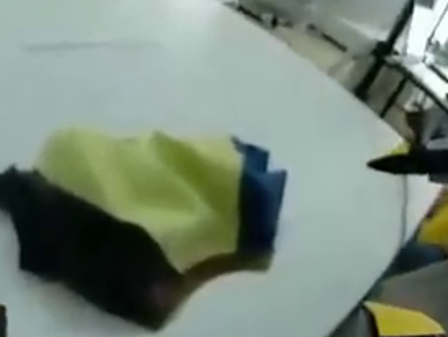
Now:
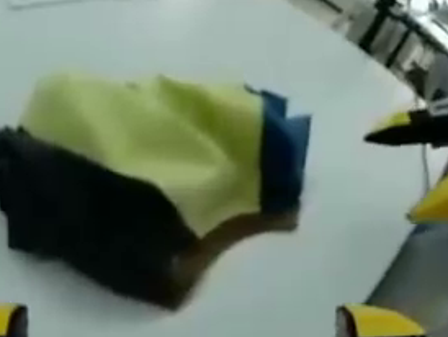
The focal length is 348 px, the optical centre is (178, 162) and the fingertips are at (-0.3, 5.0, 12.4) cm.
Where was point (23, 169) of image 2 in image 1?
[38, 208]
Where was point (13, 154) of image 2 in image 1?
[30, 195]
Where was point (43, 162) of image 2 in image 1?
[54, 204]
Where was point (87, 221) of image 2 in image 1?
[87, 253]
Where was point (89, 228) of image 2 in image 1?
[88, 259]
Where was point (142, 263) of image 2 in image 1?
[129, 290]
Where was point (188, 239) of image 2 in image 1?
[170, 273]
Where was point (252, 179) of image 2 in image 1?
[230, 224]
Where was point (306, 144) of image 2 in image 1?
[281, 196]
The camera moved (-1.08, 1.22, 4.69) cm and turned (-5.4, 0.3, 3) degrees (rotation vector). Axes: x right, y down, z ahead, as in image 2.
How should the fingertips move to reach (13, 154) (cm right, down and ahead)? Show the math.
In image 1: (30, 195)
Lens distortion: significant, but it mostly cancels in the depth
Corrected for the turn = (30, 195) rotated by (5.4, -0.3, -3) degrees = (30, 170)
Disparity in x = 30 − 13 = 17 px
Pixels from centre = 30 − 178 = -148 px
Depth = (focal length × move right − pixels from centre × move ahead) / disparity = (348 × (-1.08) − (-148) × 4.69) / 17 = (-375.84 − (-694.12)) / 17 = 318.28 / 17 = 18.7 cm
Right of the camera ≈ -9.6 cm
Down from the camera ≈ -0.5 cm
Offset = (right, down, depth) − fingertips = (-9.6, -0.5, 18.7) − (-0.3, 5.0, 12.4) = (-9.3, -5.5, 6.3) cm
Would closing now pinch that exact spot? no
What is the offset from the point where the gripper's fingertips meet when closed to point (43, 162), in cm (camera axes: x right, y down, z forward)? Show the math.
In image 1: (54, 204)
Lens distortion: too large to triangulate
Depth by eye ≈ 19.3 cm
Right of the camera ≈ -7.9 cm
Down from the camera ≈ 0.0 cm
Offset = (right, down, depth) − fingertips = (-7.9, 0.0, 19.3) − (-0.3, 5.0, 12.4) = (-7.6, -5.0, 6.9) cm
Would closing now pinch that exact spot? no
